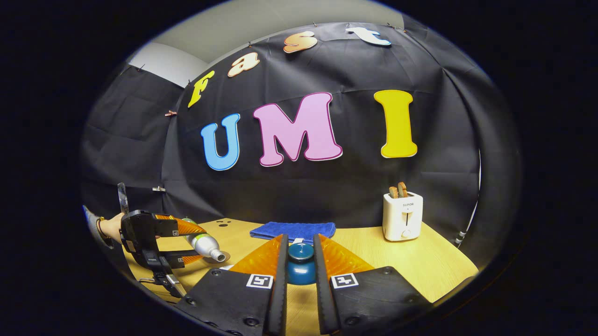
Let me know the depth of the white toaster @ (402, 215). In cm, please. 35.4 centimetres.
Next: the blue teacup lid @ (301, 263) or the folded blue cloth @ (293, 230), which is closer to the camera? The blue teacup lid.
Checking: how far is the surface at (248, 146) from my camera right now? In cm, please. 74.8 centimetres.
Work out whether the surface at (399, 267) or the surface at (335, 70) is the more distant one. The surface at (335, 70).
